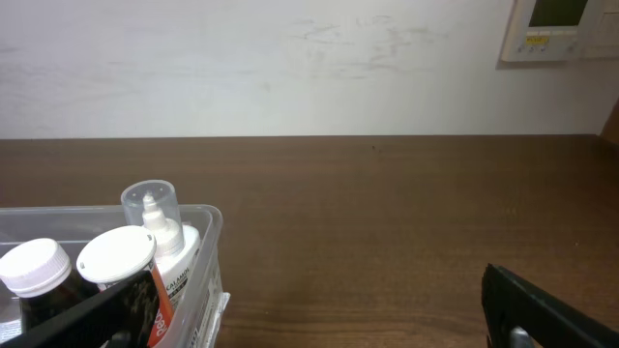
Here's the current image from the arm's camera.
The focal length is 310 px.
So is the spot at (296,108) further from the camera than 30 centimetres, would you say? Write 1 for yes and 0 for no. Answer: 1
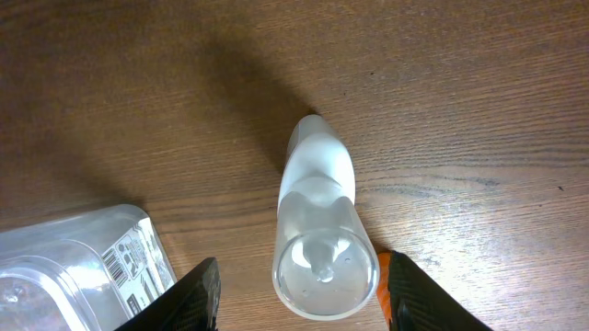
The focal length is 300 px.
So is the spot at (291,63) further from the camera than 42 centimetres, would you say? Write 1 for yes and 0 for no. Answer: 0
